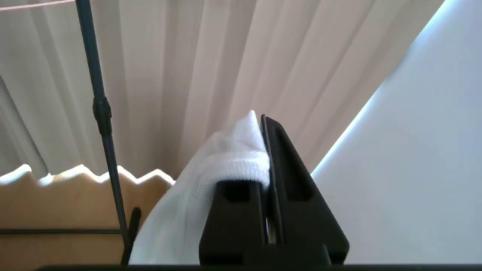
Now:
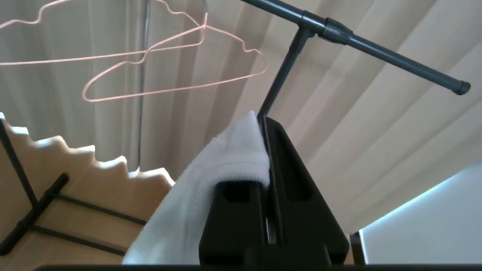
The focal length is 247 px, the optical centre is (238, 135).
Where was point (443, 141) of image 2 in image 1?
[352, 55]
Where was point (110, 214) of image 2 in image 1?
[19, 231]
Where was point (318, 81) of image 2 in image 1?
[201, 11]
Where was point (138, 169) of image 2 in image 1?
[49, 172]
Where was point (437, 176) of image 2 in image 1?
[359, 96]
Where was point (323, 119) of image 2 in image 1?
[225, 58]
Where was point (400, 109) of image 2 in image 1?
[299, 27]
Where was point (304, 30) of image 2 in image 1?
out of view
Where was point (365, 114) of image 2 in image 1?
[266, 41]
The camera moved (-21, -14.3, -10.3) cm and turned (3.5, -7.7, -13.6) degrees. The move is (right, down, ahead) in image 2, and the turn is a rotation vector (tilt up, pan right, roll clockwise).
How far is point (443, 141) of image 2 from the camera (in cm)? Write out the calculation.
Same point in image 1: (352, 55)
Lens distortion: small
Corrected for the turn = (352, 55) rotated by (-3.5, 7.7, 13.6) degrees = (408, 100)
Disparity in y = 100 - 141 = -41 px
Pixels from centre = 100 - 135 = -35 px
Depth = (focal length * move down - pixels from centre * move ahead) / disparity = (247 * (-14.3) - (-35) * (-10.3)) / (-41) = (-3532.1 - 360.5) / (-41) = -3892.6 / (-41) = 94.9 cm
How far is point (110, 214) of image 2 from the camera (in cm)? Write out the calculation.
Same point in image 1: (19, 231)
Lens distortion: small
Corrected for the turn = (19, 231) rotated by (-3.5, 7.7, 13.6) degrees = (53, 191)
Disparity in x = 53 - 110 = -57 px
Pixels from centre = 53 - 238 = -185 px
Depth = (focal length * move right - pixels from centre * move ahead) / disparity = (247 * (-21) - (-185) * (-10.3)) / (-57) = (-5187 - 1905.5) / (-57) = -7092.5 / (-57) = 124.4 cm
